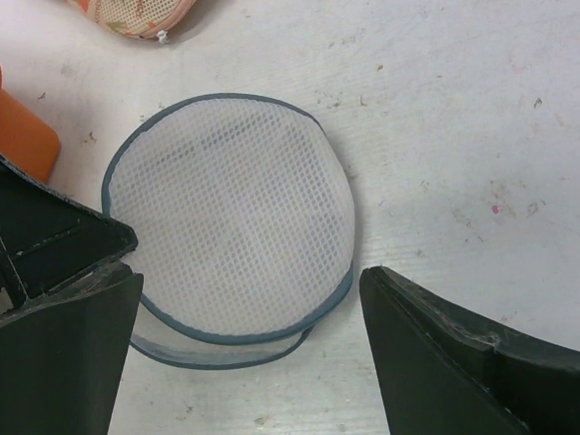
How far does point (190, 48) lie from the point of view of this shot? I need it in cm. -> I'd estimate 39.0 centimetres.
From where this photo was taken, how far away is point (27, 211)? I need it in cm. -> It's 19.4 centimetres away.
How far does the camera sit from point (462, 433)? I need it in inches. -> Around 3.2 inches.
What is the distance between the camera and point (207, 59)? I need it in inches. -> Approximately 15.0 inches.
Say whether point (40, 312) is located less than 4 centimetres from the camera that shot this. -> no
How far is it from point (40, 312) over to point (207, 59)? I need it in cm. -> Best guess: 33.2 centimetres.
